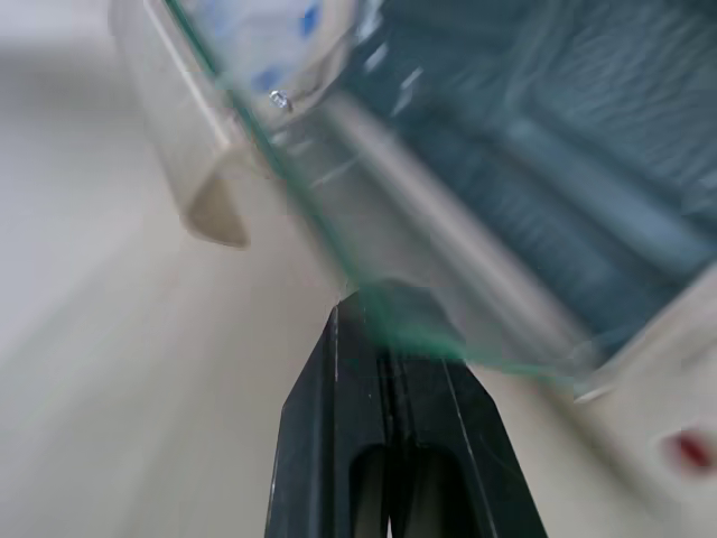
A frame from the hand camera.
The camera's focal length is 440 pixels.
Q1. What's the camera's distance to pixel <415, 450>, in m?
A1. 0.059 m

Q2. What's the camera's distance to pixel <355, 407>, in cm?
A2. 6.2 cm

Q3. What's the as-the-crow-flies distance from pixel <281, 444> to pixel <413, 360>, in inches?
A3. 0.9 in

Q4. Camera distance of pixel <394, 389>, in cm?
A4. 6.3 cm

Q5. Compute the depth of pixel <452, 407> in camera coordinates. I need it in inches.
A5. 2.4 in

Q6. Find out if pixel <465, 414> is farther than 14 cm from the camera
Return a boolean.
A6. false

